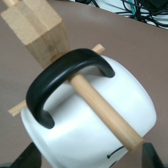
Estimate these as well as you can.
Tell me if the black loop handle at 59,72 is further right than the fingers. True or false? false
